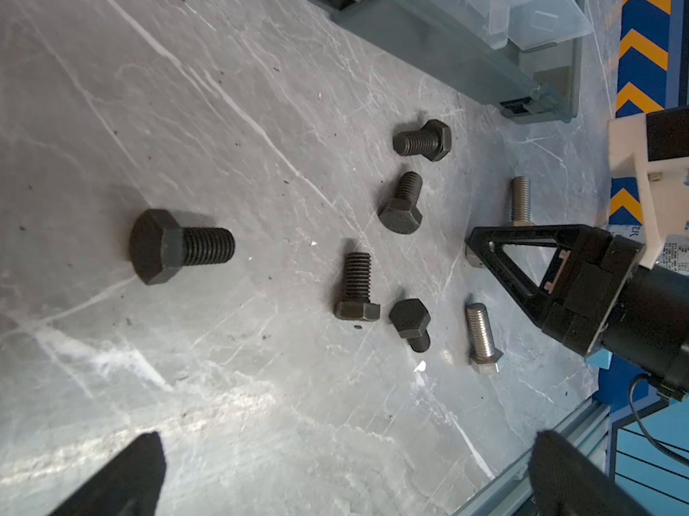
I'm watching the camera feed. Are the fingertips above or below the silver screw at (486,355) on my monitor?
below

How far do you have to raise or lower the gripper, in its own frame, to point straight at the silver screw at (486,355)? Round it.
down by 5 inches

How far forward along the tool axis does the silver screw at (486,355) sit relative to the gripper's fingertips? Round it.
around 7 inches

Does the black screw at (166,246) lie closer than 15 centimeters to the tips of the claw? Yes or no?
yes

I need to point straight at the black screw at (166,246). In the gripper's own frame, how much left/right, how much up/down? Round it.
left by 2 inches; up by 1 inch

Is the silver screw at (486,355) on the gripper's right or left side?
right

